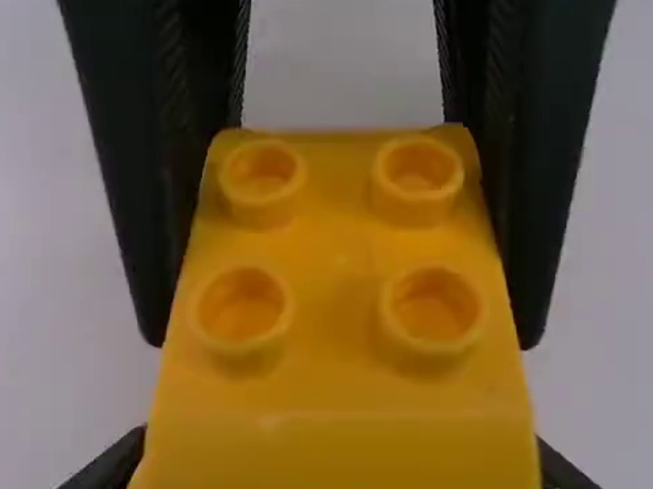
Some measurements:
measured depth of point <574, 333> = 0.118 m
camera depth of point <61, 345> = 0.117 m
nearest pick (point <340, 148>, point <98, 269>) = point <340, 148>
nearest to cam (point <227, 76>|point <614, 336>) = point <227, 76>
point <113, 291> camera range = 0.124 m
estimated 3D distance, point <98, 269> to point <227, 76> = 0.067 m
